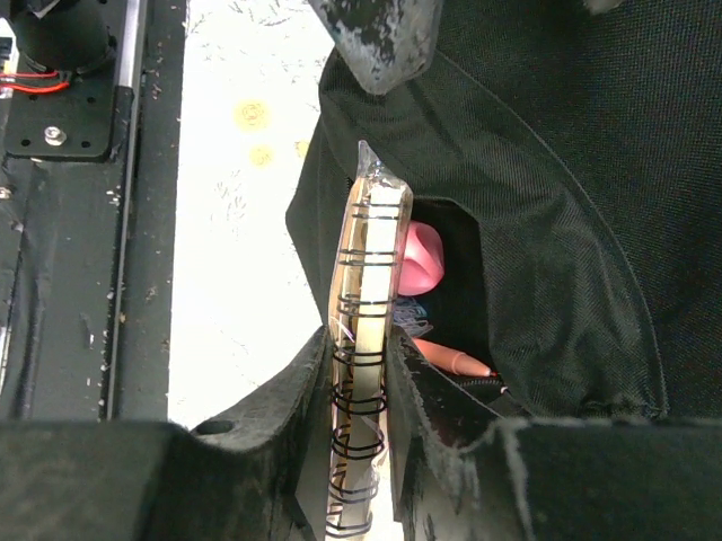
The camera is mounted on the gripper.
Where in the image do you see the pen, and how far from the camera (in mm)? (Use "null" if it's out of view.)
(x=449, y=361), 227 millimeters
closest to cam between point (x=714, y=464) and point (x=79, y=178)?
point (x=714, y=464)
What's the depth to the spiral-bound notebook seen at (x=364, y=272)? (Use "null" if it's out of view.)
124 millimeters
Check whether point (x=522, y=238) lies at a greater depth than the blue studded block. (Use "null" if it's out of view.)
null
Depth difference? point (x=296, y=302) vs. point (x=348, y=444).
234 millimeters
